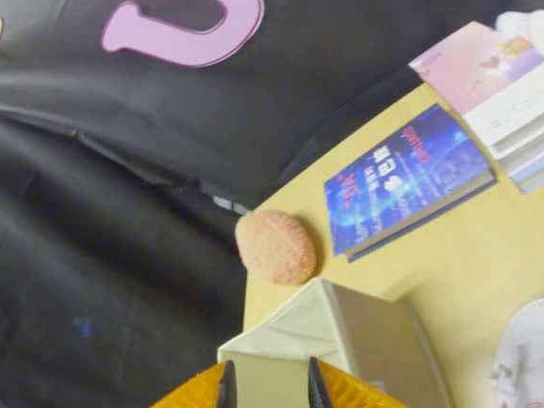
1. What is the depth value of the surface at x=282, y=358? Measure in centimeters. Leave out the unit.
35.6
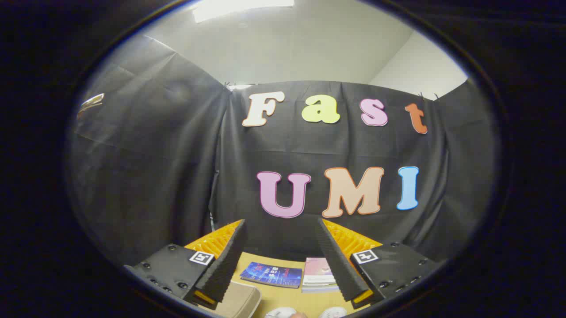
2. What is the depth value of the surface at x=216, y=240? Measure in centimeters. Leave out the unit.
9.4
